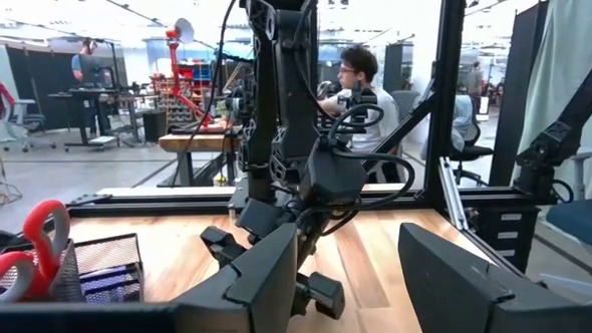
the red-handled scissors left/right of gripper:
Left
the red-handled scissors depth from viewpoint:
23.8 cm
